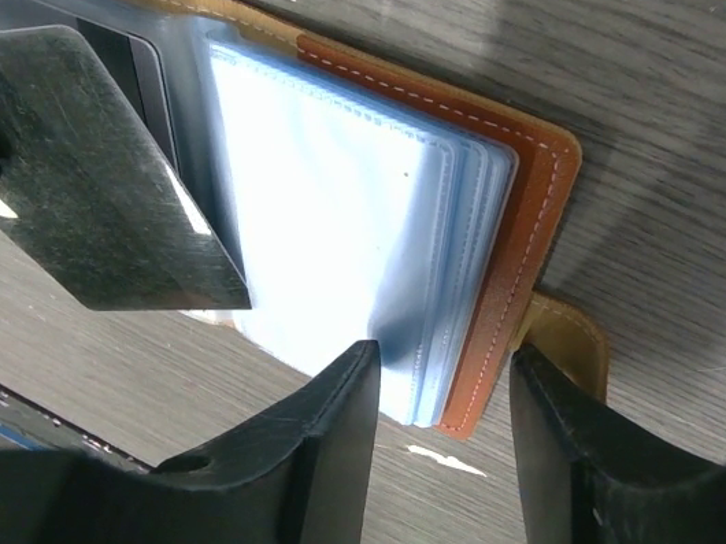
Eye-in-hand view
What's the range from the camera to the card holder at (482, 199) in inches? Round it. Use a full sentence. The distance from the camera to the card holder at (482, 199) is 4 in.
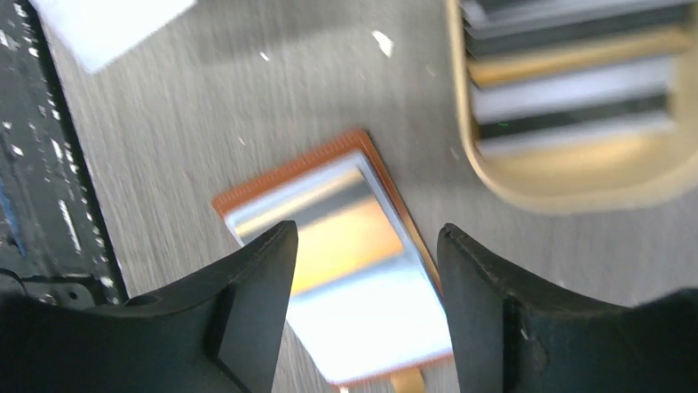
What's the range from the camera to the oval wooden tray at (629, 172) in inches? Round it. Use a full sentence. The distance from the camera to the oval wooden tray is 7 in.
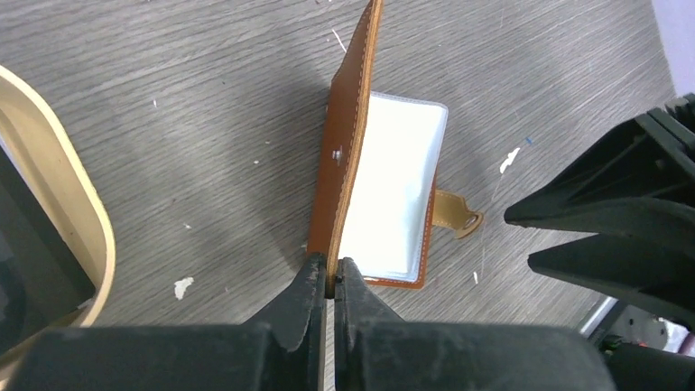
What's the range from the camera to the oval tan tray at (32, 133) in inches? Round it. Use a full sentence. The distance from the camera to the oval tan tray is 6 in.
